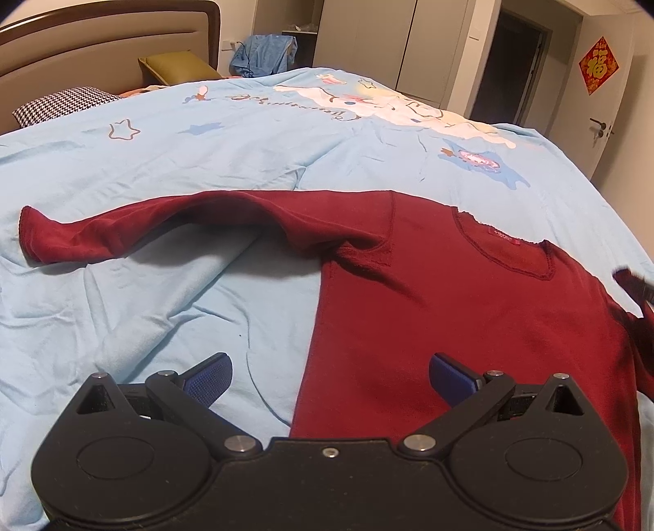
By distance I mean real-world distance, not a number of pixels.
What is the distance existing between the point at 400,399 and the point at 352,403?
36 mm

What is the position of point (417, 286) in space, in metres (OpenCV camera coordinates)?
(0.083, 0.004, 0.293)

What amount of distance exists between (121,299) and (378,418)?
233 millimetres

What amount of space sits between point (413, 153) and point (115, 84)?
152.7 cm

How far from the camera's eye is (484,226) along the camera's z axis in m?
0.431

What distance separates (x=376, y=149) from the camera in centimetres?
60.8

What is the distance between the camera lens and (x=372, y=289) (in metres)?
0.284

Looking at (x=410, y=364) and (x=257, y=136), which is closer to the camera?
(x=410, y=364)

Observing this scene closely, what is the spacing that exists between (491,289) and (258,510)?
0.329 meters

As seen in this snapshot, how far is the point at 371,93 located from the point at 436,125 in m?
0.456

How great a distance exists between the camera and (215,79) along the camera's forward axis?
4.452ft

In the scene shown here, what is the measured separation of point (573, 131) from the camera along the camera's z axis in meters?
1.641

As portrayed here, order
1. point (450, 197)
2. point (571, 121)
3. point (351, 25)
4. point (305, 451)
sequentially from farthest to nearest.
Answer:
point (351, 25) → point (571, 121) → point (450, 197) → point (305, 451)

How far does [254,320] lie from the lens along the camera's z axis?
24.7 cm

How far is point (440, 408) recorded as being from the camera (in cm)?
20.7

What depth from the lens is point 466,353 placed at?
0.817 ft

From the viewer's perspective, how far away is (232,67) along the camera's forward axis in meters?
2.067

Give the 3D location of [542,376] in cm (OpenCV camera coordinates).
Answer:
(20.6, 9.3, 23.8)

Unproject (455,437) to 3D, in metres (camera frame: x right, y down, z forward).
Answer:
(0.029, 0.037, 0.062)

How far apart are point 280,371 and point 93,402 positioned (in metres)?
0.156

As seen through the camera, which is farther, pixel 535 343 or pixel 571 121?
pixel 571 121

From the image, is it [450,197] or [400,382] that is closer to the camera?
[400,382]

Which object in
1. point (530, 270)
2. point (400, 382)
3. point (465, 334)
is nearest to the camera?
point (400, 382)
